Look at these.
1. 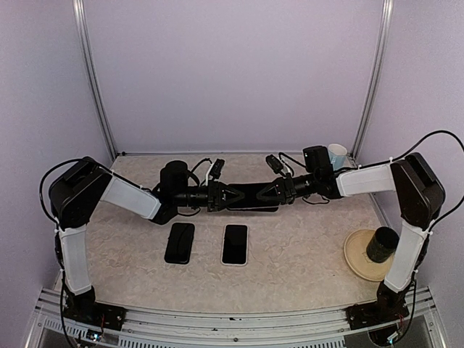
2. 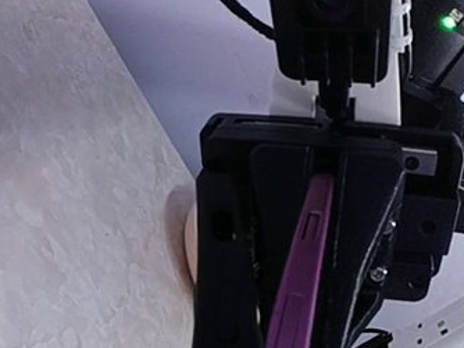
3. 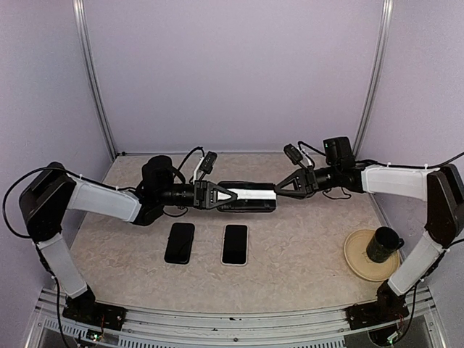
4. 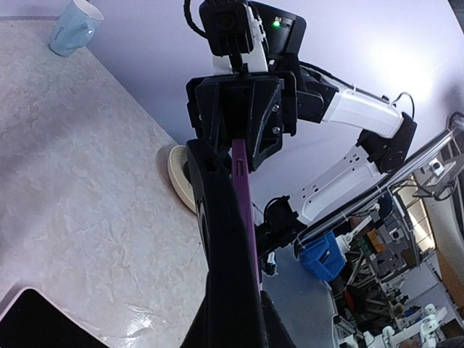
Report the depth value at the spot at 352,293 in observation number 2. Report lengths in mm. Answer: Roughly 127 mm from the viewpoint.
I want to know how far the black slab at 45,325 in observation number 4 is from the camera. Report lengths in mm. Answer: It's about 159 mm away.
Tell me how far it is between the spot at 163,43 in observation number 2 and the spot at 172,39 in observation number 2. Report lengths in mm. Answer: Best guess: 15 mm.
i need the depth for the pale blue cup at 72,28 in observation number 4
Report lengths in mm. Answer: 366 mm, roughly.
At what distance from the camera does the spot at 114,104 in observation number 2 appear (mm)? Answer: Somewhere near 500 mm.
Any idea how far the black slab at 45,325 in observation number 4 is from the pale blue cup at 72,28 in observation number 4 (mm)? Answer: roughly 484 mm
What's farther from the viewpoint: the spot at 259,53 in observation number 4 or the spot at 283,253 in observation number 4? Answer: I'd go with the spot at 283,253 in observation number 4.
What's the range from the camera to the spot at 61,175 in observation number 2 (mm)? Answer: I'd say 355 mm.
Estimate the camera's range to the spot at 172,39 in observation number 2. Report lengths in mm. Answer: The camera is 645 mm from the spot at 172,39 in observation number 2.
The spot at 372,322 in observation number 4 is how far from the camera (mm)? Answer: Somewhere near 2698 mm.
